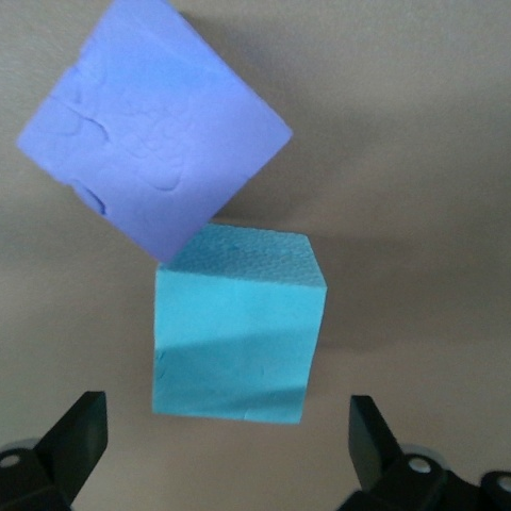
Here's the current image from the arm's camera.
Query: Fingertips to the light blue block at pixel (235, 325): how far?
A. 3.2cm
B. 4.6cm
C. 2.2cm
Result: B.
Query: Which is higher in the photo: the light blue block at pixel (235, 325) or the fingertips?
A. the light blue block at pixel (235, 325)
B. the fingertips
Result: A.
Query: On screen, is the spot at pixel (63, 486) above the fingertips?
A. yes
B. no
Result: B.
